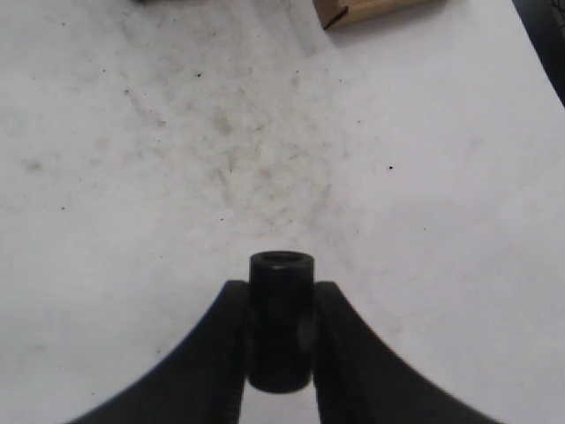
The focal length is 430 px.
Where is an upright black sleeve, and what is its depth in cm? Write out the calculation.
Position in the image: (281, 322)
Edges: (281, 251), (281, 393)
Size in the image = 393 - 251 = 142 px
True size ≈ 3.6 cm
Depth = focal length · true size / size in the image = 430 · 3.6 / 142 = 10.9 cm
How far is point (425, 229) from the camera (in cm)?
38.9
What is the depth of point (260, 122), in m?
0.349
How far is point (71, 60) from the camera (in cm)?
30.9
